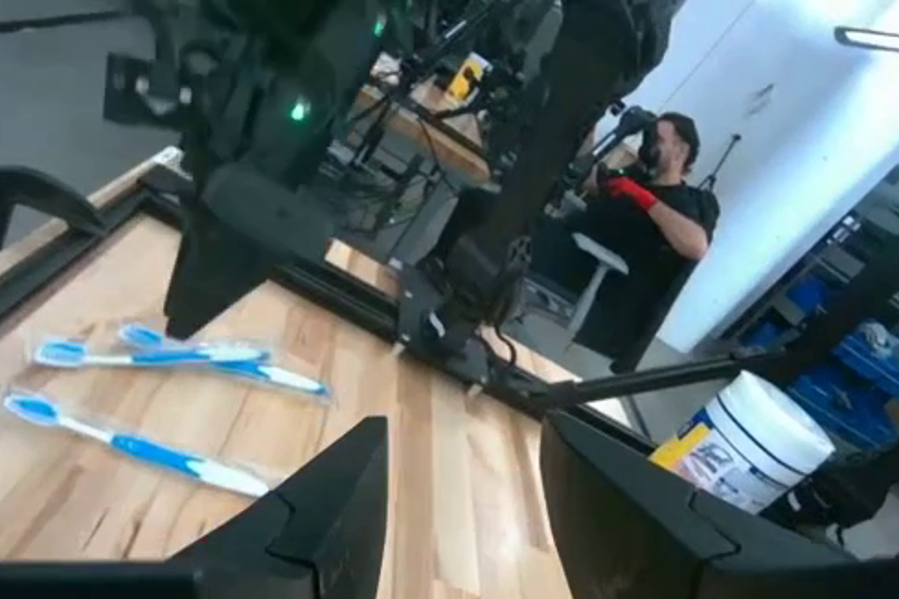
Operator: Is the toothbrush near [35, 406] left or right of the gripper, and by how much, in centimeters?
Robot: 25.4 to the left
Operator: In the direction the gripper is pointing, how far off is the toothbrush near [35, 406], in centimeters? Digits only.
Robot: 24.1
